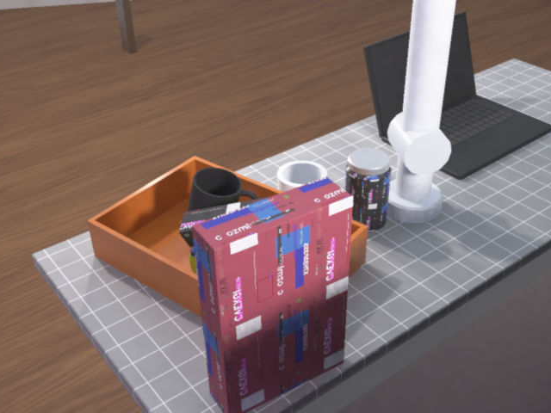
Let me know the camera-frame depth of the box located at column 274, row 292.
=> 80.3cm
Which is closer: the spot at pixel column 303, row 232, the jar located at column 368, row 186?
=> the spot at pixel column 303, row 232
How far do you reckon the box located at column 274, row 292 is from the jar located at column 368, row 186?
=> 39.9cm
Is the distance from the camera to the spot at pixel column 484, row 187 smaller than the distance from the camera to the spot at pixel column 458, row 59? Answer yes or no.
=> yes
